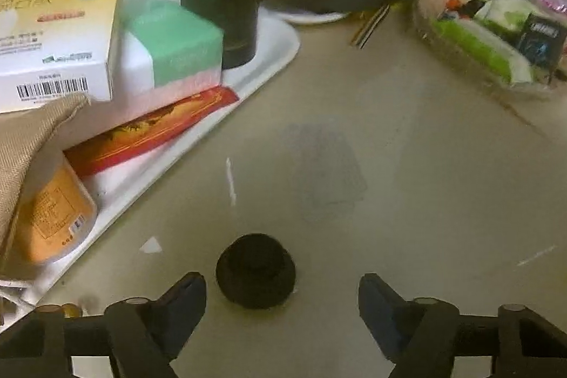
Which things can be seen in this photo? A round black object, a white tray holding boxes, a red packet and an orange-labelled container, some colourful packages, and the gripper's dark fingers are in view.
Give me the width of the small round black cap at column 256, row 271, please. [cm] 3.9 centimeters.
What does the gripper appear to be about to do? Pick up a small object
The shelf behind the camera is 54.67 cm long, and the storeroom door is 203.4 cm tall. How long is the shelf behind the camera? 54.67 cm
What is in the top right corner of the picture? It is a group of colourful packages, including a green one, in what looks like a clear container or bag.
